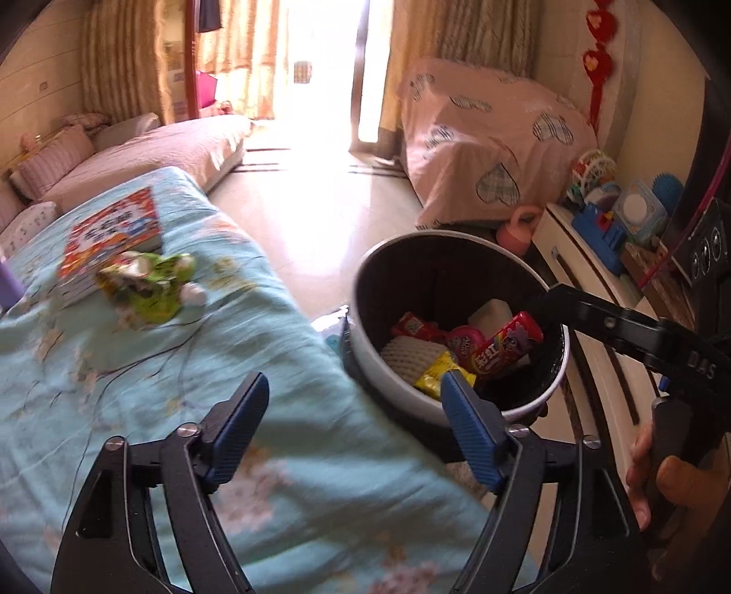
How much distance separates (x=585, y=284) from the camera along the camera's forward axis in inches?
29.02

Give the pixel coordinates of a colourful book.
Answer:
(109, 233)

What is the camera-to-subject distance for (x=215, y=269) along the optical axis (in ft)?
0.85

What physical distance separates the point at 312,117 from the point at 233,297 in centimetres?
328.0

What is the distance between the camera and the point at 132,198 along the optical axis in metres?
0.32

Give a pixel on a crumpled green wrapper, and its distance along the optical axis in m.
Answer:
(146, 286), 0.221 m

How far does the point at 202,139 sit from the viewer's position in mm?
1147

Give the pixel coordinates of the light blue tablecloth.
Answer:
(114,389)

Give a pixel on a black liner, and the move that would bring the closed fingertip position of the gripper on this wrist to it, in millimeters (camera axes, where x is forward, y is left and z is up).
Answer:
(411, 278), offset (175, -66, 59)

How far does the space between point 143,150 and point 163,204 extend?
1.21 m

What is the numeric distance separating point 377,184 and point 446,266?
1.48 metres

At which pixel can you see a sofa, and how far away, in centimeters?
(150, 151), 97.7 centimeters

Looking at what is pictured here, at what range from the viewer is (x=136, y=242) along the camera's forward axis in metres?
0.25

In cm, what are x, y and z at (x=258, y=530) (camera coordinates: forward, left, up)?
(11.8, 5.5, -13.5)

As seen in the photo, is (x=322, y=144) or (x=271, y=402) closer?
(x=271, y=402)

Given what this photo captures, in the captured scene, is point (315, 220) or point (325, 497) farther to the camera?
point (315, 220)

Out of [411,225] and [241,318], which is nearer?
[241,318]

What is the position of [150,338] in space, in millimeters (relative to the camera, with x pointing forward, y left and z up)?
(203, 179, -34)

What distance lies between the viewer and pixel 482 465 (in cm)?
6.7

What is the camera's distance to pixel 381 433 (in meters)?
0.16

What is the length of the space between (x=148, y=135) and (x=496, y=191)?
82.07 inches

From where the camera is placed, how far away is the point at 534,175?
3.008 feet
